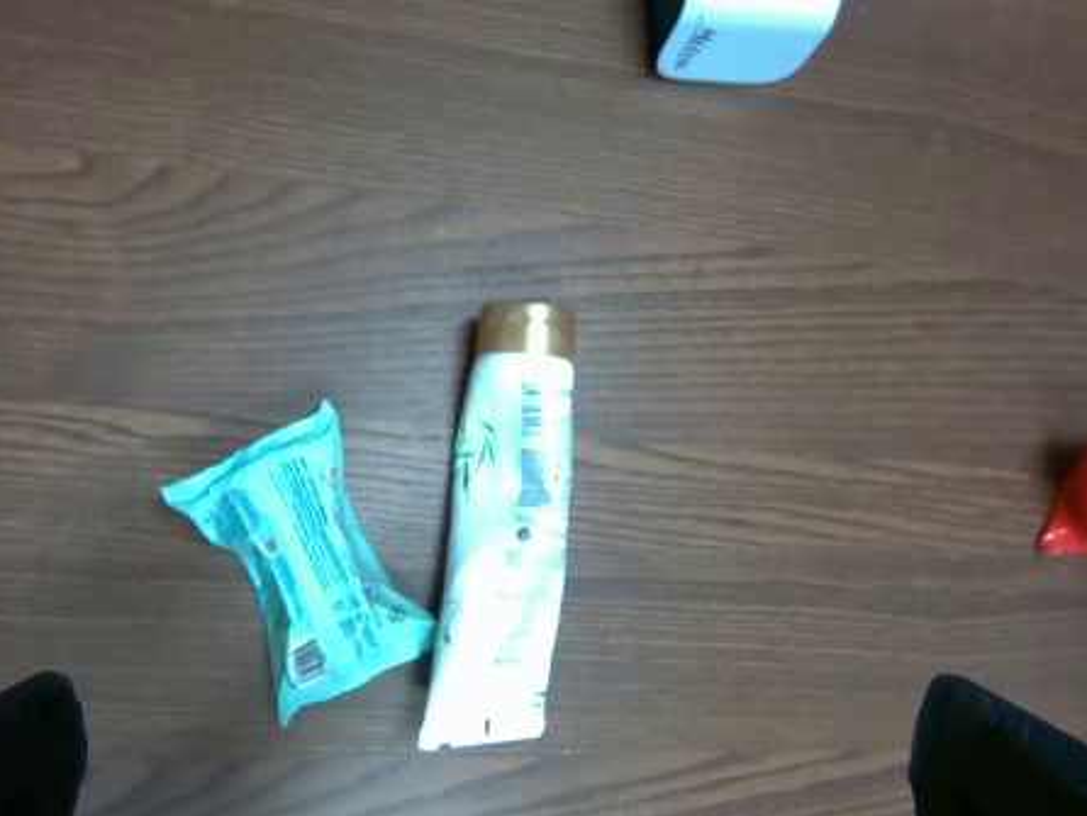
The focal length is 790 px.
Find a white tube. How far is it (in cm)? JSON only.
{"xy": [495, 636], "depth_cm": 36.4}
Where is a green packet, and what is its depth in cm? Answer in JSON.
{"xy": [269, 502], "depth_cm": 35.1}
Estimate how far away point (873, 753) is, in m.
0.44
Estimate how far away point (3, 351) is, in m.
0.36
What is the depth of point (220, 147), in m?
0.39
